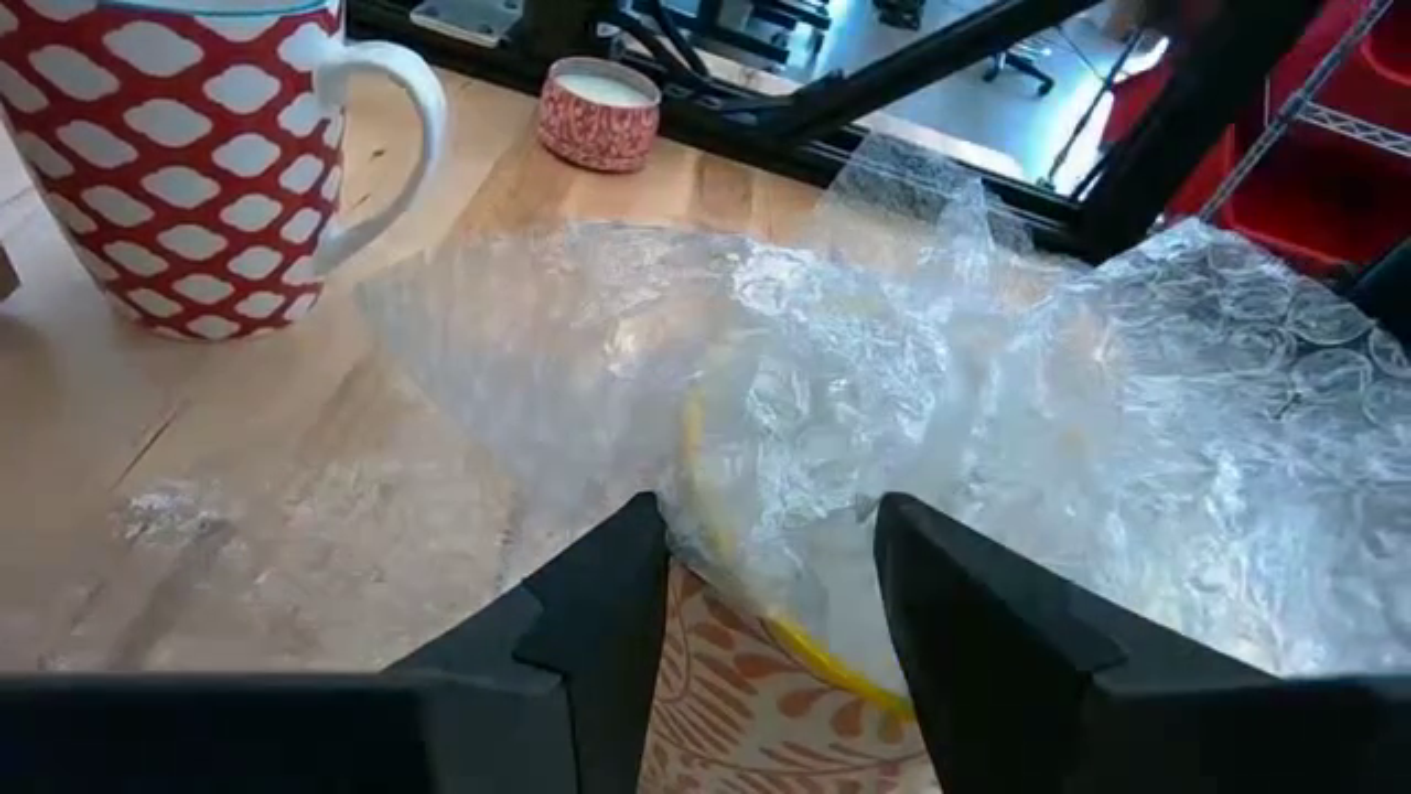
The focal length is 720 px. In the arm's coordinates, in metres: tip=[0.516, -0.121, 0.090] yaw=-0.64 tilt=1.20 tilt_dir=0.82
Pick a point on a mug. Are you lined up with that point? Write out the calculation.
Mug: pixel (173, 95)
Spot straight below the gripper: (652, 746)
Offset right in the image ≈ -0.137 m
Offset up in the image ≈ 0.097 m
Image right, in the arm's axes = (cos(yaw), sin(yaw)) = (cos(-0.64), sin(-0.64)) = (0.802, -0.597)
Image up, in the arm's axes = (-sin(yaw), cos(yaw)) = (0.597, 0.802)
Move = offset right * image right + offset up * image up = -0.137 * (0.802, -0.597) + 0.097 * (0.597, 0.802) = (-0.052, 0.160) m
Goal = tip + move = (0.516, -0.121) + (-0.052, 0.160) = (0.464, 0.039) m
Length of the move = sqrt((-0.052)^2 + 0.160^2) = 0.168 m
Lined up (within 0.02 m)? 0.168 >= 0.02, so no
